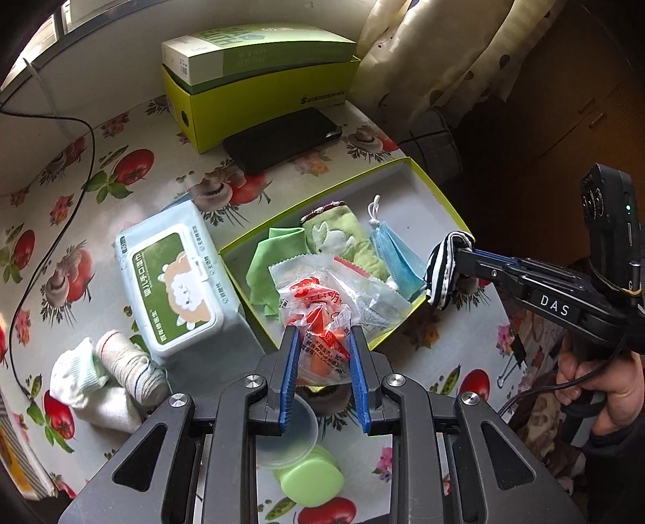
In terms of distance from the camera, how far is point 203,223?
196mm

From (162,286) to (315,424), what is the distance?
0.16m

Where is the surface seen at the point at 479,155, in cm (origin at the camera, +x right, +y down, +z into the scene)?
(60.1, -43.5, 72.1)

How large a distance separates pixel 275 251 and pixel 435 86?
1.464 feet

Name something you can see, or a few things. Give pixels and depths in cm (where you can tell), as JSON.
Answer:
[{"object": "green cloth", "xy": [268, 268]}, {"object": "green rabbit towel", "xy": [341, 242], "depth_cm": 23.6}, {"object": "flowered tablecloth", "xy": [101, 194]}, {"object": "black-and-white striped sock", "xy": [442, 268], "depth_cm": 18.0}, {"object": "blue face mask", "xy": [393, 252], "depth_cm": 25.5}, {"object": "shallow yellow-green box", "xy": [408, 195], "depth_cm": 32.4}]

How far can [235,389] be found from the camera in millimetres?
74

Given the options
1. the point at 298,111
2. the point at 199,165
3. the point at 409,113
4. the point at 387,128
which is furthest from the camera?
the point at 387,128

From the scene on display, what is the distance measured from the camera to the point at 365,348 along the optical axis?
0.10m

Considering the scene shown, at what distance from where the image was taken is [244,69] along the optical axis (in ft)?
0.66

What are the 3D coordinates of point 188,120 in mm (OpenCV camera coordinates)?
(-165, -186, 234)

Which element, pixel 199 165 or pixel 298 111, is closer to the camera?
pixel 199 165

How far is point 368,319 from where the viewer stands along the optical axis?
4.77 inches

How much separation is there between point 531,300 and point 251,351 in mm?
202

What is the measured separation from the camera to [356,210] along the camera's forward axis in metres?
0.29

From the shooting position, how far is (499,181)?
0.72 meters

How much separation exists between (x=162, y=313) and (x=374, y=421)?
0.16 metres

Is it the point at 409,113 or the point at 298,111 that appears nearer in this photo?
the point at 298,111

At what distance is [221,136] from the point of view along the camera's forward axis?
27.6 centimetres
